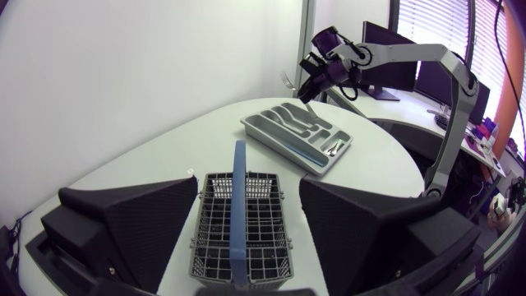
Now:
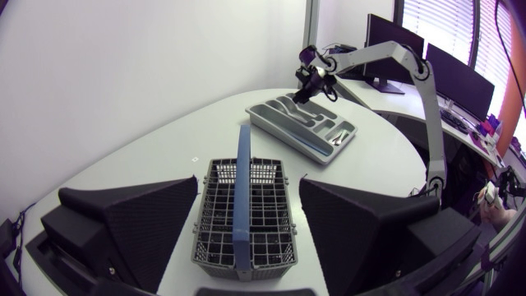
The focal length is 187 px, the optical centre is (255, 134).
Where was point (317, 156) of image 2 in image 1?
[313, 168]
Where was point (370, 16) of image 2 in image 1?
[365, 23]
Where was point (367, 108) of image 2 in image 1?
[362, 117]
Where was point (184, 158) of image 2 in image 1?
[179, 170]
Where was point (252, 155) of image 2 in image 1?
[248, 169]
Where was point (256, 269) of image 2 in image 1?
[253, 283]
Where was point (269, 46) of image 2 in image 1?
[264, 55]
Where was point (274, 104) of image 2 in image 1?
[269, 114]
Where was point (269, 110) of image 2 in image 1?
[264, 121]
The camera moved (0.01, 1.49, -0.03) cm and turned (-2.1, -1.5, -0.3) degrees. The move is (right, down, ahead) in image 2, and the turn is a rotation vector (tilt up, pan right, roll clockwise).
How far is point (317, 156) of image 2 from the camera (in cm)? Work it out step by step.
Match in image 1: (313, 168)
Lens distortion: small
Without the rotation = (313, 168) rotated by (2.1, 1.5, 0.3) degrees = (318, 162)
Disparity in y = 162 - 156 = 6 px, too small to triangulate
Depth by eye ≈ 51.5 cm
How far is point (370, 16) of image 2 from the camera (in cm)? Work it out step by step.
Match in image 1: (365, 23)
Lens distortion: too large to triangulate
Depth by eye ≈ 85.4 cm
